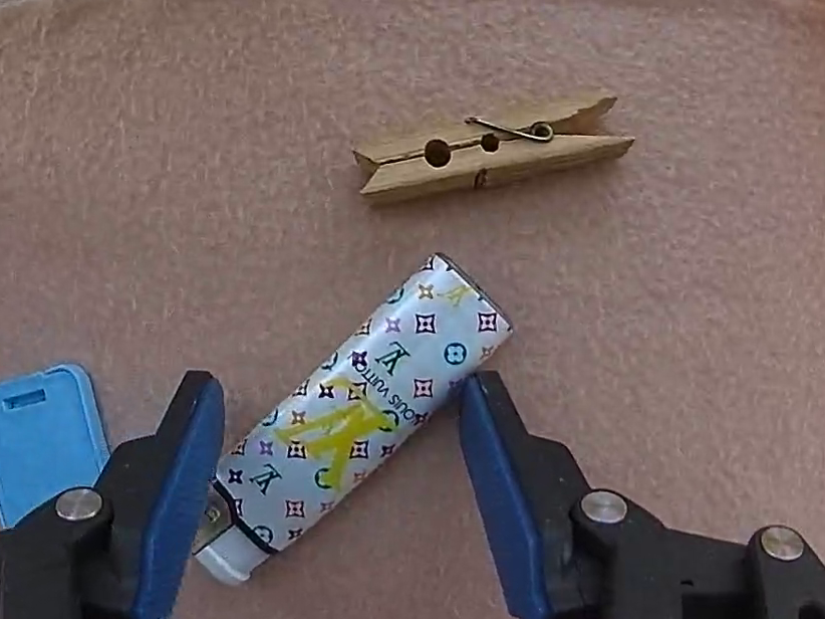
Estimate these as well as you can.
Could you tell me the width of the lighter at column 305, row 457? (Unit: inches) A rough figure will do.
Best guess: 1 in.
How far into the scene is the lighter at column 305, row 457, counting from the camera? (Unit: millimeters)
117 mm, roughly.
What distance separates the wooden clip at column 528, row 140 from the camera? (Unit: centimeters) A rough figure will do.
It's about 13 cm away.
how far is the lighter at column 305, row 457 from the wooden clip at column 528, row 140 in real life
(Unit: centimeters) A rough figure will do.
Somewhere around 8 cm.
